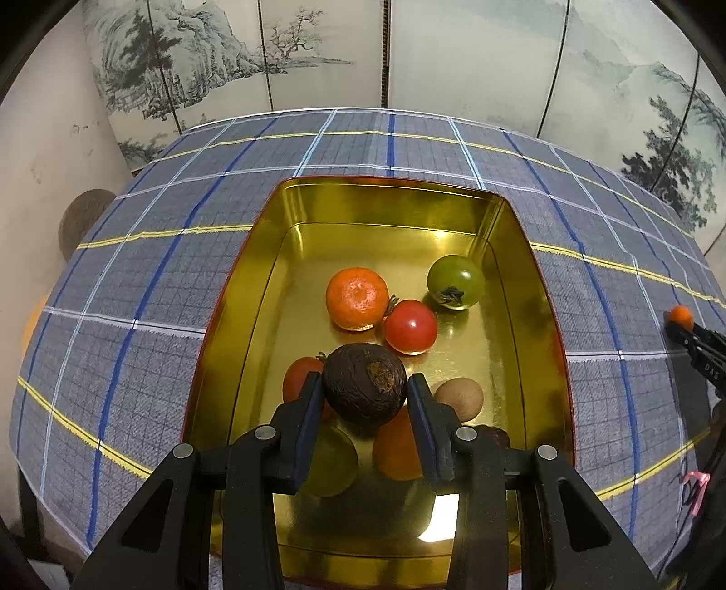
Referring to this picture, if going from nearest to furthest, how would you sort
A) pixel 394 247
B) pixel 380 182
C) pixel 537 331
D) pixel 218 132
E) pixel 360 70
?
pixel 537 331 → pixel 380 182 → pixel 394 247 → pixel 218 132 → pixel 360 70

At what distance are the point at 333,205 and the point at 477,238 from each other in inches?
4.85

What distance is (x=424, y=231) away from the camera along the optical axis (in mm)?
223

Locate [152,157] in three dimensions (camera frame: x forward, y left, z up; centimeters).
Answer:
(98.0, 110.1, 78.5)

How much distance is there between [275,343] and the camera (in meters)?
0.171

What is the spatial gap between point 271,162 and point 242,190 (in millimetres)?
64

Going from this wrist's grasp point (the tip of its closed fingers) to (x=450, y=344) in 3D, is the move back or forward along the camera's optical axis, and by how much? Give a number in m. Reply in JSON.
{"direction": "forward", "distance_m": 0.041}

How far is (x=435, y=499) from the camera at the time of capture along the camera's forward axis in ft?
0.399

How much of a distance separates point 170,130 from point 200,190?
1.149 meters

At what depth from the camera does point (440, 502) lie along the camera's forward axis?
0.394 feet

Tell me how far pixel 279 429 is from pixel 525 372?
144 millimetres

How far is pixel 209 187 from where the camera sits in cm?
27.7

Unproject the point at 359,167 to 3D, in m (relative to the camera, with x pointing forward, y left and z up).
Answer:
(0.286, 0.005, 0.157)

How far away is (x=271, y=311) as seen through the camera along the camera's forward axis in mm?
182

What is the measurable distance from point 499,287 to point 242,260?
179 millimetres

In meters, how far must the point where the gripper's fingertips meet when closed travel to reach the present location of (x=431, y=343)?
0.049

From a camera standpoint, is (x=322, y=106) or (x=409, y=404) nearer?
(x=409, y=404)

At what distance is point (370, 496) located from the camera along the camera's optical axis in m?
0.124

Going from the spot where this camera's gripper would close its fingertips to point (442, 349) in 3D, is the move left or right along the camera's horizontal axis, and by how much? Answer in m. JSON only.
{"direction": "right", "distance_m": 0.050}

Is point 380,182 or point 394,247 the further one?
point 394,247

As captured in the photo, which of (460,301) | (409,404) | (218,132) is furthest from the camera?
(218,132)

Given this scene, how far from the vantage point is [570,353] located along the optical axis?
165mm

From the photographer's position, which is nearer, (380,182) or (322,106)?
(380,182)

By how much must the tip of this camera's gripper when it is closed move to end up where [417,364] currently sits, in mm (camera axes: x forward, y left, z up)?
(35, -33, 0)

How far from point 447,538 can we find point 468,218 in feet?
0.740

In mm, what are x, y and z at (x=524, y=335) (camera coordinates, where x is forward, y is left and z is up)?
(155, -101, -17)

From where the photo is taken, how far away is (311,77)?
0.671 m
